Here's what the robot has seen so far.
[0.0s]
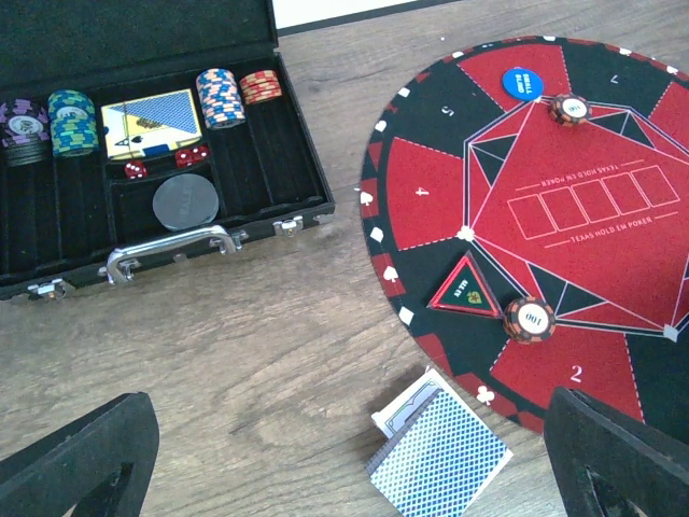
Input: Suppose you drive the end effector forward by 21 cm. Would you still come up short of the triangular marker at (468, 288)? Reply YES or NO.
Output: YES
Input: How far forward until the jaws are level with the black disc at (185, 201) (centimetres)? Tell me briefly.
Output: The black disc at (185, 201): 31.5 cm.
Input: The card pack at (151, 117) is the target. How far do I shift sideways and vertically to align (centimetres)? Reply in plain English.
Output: 20.2 cm to the left and 2.7 cm up to line up with the card pack at (151, 117).
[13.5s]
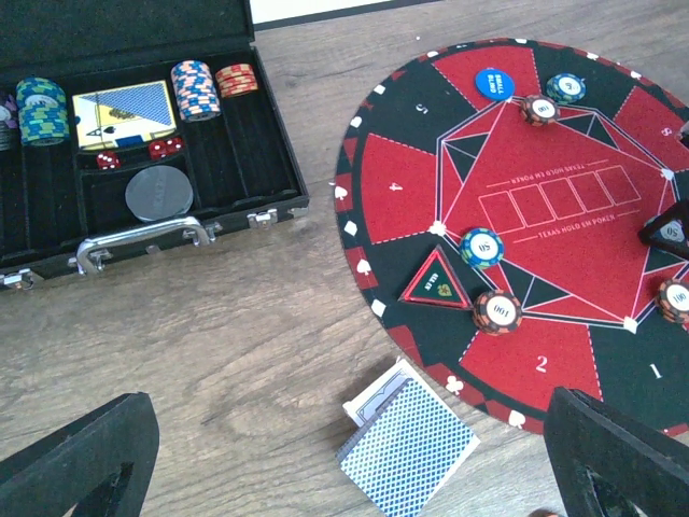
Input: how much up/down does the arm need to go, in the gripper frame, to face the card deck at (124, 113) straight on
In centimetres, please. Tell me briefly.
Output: Shift 3.1 cm up to line up.
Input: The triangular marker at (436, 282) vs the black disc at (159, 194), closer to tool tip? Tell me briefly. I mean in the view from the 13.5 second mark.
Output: The answer is the triangular marker.
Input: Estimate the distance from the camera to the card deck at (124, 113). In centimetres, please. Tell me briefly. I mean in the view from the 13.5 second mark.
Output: It's 41.8 cm away.
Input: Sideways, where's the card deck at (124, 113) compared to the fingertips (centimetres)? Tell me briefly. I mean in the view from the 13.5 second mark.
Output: Something like 22.6 cm to the left.
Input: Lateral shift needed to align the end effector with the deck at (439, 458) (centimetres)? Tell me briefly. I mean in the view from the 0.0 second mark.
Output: It comes to 6.5 cm to the right.
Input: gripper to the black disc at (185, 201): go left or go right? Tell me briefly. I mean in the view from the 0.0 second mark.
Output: It's left for the black disc at (185, 201).
